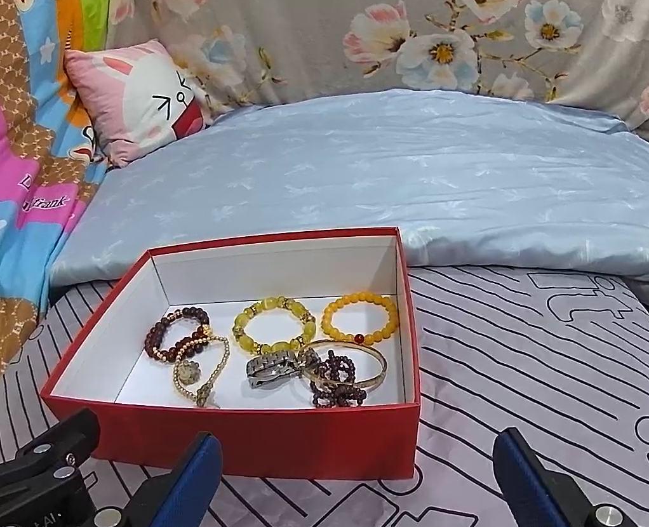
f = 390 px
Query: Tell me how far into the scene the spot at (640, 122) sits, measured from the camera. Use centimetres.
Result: The camera is 81.6 centimetres from the spot at (640, 122).
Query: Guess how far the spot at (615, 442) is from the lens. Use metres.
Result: Depth: 0.178 metres.
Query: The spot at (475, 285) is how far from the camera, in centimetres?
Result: I'd estimate 34.1 centimetres.
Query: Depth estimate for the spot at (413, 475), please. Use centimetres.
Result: Somewhere near 19.1 centimetres.
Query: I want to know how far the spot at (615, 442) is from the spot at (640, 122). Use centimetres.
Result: That's roughly 110.4 centimetres.
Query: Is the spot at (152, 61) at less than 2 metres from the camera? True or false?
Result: True
